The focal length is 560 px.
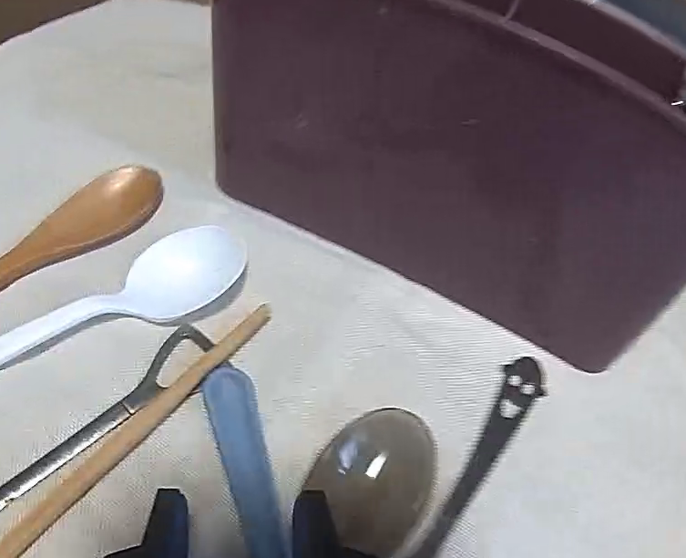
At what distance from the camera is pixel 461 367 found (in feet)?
0.62

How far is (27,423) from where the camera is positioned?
0.468ft

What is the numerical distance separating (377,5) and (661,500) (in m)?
0.18

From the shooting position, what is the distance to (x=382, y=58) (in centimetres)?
15.6

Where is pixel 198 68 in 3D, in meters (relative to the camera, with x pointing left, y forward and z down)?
(0.078, 0.300, -0.123)

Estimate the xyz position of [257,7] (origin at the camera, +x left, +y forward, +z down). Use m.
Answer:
(0.023, 0.159, -0.085)

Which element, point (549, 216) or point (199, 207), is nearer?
point (549, 216)

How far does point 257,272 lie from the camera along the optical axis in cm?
20.0

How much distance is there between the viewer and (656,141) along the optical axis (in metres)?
0.13

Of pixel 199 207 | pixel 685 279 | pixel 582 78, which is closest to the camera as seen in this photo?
pixel 582 78

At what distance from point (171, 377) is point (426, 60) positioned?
0.12 metres

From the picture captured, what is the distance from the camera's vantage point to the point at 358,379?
176 mm

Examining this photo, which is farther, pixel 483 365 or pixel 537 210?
pixel 483 365

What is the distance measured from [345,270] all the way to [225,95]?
0.08 meters

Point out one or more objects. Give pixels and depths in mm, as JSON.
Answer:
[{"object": "purple caddy", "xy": [472, 180], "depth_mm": 171}]

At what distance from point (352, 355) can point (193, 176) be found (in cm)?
10.7

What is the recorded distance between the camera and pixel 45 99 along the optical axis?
261 millimetres

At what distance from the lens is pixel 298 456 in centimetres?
15.4
